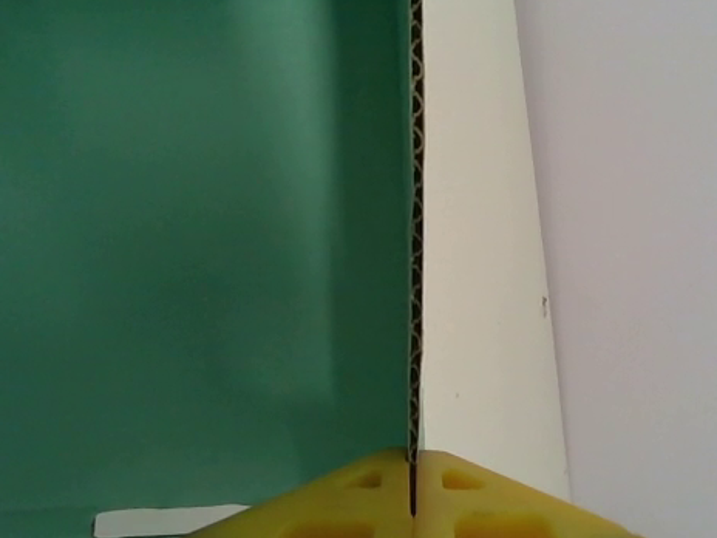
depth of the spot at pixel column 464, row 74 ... 351mm
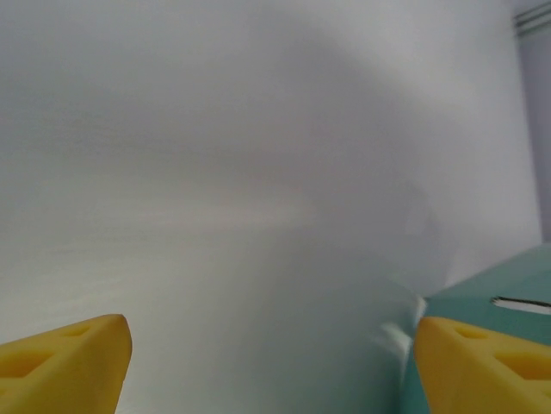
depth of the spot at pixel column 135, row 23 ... 169mm
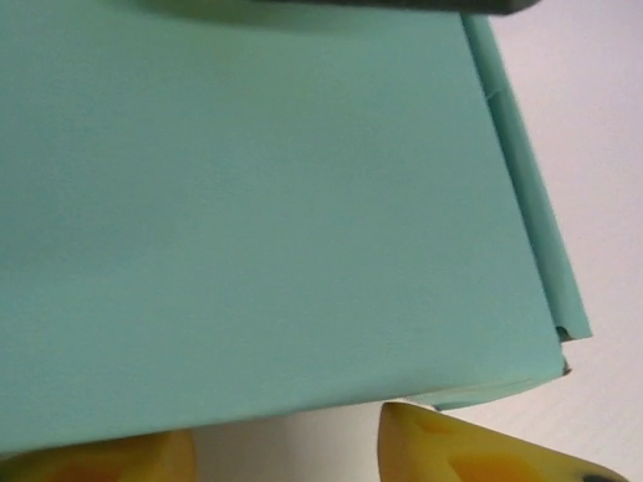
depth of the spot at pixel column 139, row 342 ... 58mm
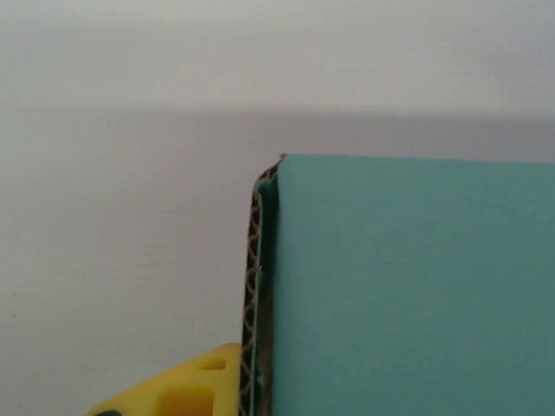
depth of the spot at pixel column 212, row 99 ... 217mm
